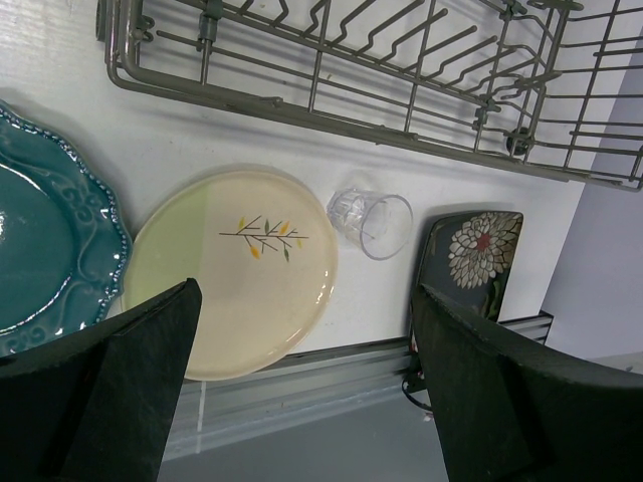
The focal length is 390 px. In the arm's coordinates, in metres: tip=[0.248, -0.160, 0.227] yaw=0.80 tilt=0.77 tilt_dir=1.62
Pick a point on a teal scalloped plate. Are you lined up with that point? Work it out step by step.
Teal scalloped plate: pixel (65, 245)
Where the gripper would land if it went straight down: (169, 188)
Error right in the image: about -0.080 m
Error up in the image: about -0.031 m
Image right, in the arm's axes = (cos(yaw), sin(yaw)) = (cos(0.80), sin(0.80)) = (0.697, 0.717)
Image up, in the arm's axes = (-sin(yaw), cos(yaw)) = (-0.717, 0.697)
Move = error right * image right + error up * image up = -0.080 * (0.697, 0.717) + (-0.031) * (-0.717, 0.697) = (-0.034, -0.079) m
New position = tip + move = (0.248, -0.160) + (-0.034, -0.079) = (0.214, -0.239) m
Distance to move = sqrt((-0.034)^2 + (-0.079)^2) = 0.086 m
Lined up (within 0.02 m)? 0.086 >= 0.02, so no
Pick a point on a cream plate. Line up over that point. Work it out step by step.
Cream plate: pixel (248, 233)
Where the gripper would land if it went straight down: (169, 188)
Error right in the image: about 0.064 m
Error up in the image: about -0.048 m
Image right, in the arm's axes = (cos(yaw), sin(yaw)) = (cos(0.80), sin(0.80)) = (0.697, 0.717)
Image up, in the arm's axes = (-sin(yaw), cos(yaw)) = (-0.717, 0.697)
Move = error right * image right + error up * image up = 0.064 * (0.697, 0.717) + (-0.048) * (-0.717, 0.697) = (0.079, 0.012) m
New position = tip + move = (0.248, -0.160) + (0.079, 0.012) = (0.327, -0.148) m
Distance to move = sqrt(0.079^2 + 0.012^2) = 0.080 m
Lined up already (within 0.02 m)? 0.080 >= 0.02, so no
